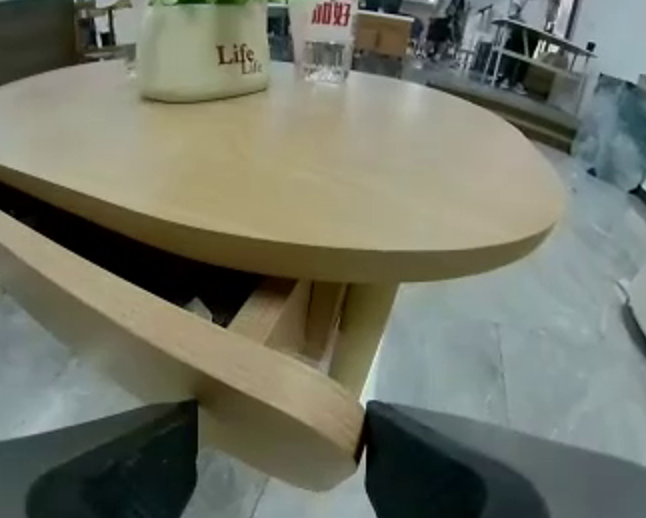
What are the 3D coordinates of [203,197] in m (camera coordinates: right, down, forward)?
(-0.045, -0.024, 0.108)

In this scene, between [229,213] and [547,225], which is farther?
[547,225]

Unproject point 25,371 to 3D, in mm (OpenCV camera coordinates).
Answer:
(-575, 224, 408)

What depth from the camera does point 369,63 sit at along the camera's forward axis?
2.73 meters

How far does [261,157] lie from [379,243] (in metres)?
0.08

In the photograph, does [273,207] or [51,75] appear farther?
[51,75]

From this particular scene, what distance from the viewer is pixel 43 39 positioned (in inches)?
30.25

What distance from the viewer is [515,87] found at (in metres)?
3.19

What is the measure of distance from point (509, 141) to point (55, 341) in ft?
2.62

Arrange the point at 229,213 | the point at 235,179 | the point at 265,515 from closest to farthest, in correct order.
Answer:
the point at 229,213 → the point at 235,179 → the point at 265,515

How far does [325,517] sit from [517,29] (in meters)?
4.12

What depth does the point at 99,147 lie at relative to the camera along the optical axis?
0.456ft

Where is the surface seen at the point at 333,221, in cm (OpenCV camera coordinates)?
(0.4, -1.3, 10.5)

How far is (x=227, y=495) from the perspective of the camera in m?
0.36

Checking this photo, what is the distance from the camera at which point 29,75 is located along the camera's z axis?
0.78 metres

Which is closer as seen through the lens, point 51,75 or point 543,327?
point 51,75

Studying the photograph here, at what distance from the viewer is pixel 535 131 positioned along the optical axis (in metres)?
2.40

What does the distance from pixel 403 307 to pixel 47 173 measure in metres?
0.67

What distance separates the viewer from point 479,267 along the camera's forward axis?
112mm

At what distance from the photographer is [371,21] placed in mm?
2404

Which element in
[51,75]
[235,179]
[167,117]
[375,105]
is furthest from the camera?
[51,75]

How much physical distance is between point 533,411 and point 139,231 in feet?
2.36

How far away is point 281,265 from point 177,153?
90mm
